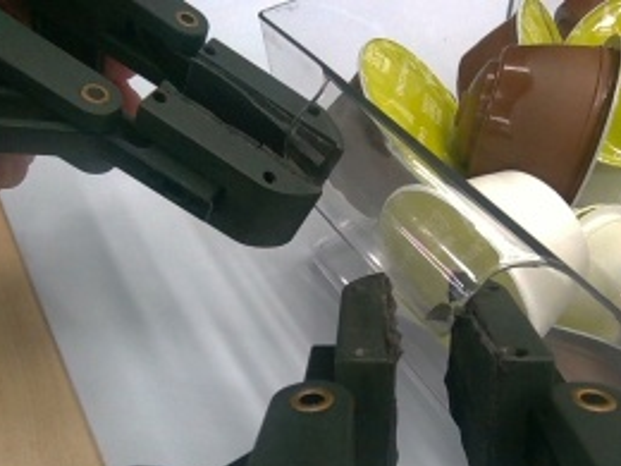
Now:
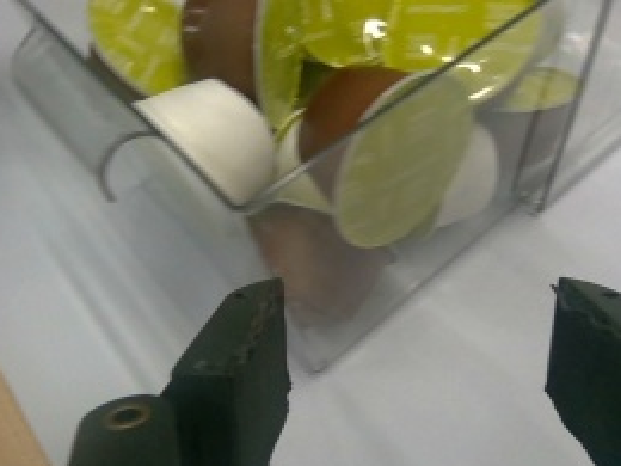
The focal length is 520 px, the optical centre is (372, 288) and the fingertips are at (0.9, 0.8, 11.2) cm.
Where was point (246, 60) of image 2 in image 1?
[576, 163]
